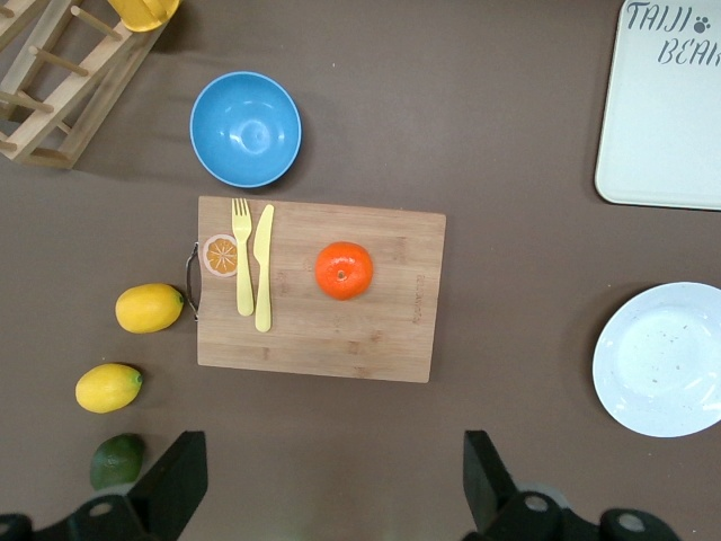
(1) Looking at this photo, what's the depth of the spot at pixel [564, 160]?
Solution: Estimated at 577 mm.
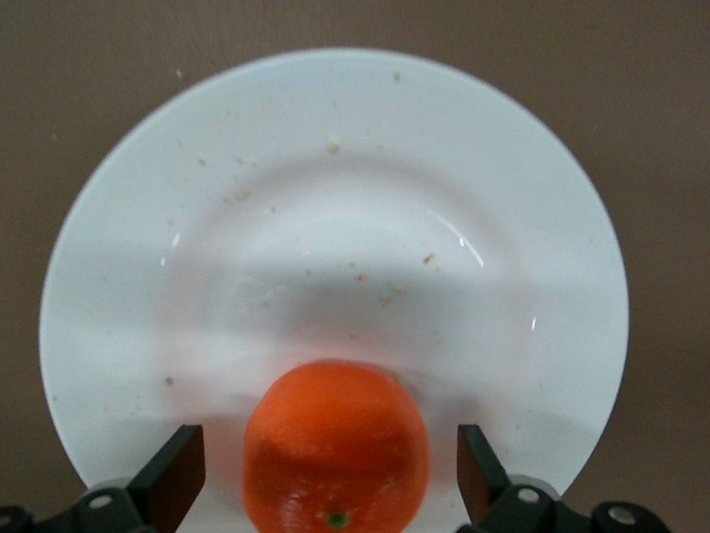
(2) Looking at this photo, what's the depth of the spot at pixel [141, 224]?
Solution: Estimated at 160 mm.
